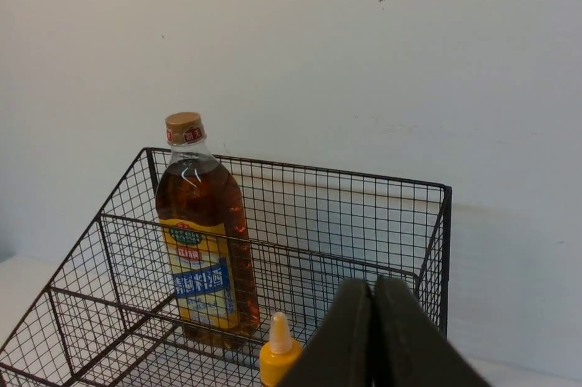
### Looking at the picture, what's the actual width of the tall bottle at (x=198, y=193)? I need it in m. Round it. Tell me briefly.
Width-wise, the tall bottle at (x=198, y=193) comes in at 0.08 m.

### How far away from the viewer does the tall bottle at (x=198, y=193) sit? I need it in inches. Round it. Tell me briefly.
Relative to the camera, the tall bottle at (x=198, y=193) sits at a depth of 21 in.

